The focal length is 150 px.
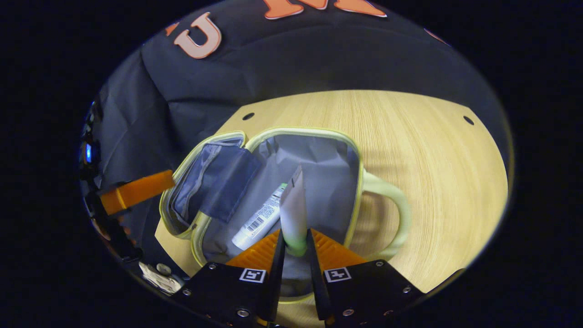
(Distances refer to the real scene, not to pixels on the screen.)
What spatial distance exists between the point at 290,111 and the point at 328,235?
40.5cm

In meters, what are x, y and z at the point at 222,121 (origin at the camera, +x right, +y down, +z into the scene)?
(-0.378, -0.281, 0.674)

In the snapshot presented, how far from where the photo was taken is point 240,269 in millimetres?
62

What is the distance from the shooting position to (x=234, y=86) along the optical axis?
49.1cm

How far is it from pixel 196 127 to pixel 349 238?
872 mm

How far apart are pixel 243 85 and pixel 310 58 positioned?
0.979 feet

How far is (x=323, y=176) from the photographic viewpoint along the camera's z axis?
0.816 feet

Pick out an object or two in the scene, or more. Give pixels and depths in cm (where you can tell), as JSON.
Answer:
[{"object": "open suitcase", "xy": [314, 136], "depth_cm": 24.3}, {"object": "light wood-grain table", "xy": [432, 146]}, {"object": "loop handle", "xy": [391, 214], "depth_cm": 17.6}, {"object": "mesh pocket", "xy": [214, 182]}, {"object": "squeeze tube", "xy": [294, 214], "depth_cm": 11.4}]

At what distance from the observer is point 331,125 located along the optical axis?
340 mm

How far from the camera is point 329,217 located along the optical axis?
19.8 centimetres

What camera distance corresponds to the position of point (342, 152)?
0.23 meters

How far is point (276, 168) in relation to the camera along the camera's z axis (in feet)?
0.96

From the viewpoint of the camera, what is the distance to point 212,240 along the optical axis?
0.598 feet

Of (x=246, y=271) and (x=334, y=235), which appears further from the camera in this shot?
(x=334, y=235)

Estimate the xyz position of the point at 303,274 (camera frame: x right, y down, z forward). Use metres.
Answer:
(0.012, 0.156, 0.143)

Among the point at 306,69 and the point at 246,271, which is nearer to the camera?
the point at 246,271

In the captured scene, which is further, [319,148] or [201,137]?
[201,137]

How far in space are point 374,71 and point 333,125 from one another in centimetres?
27.0
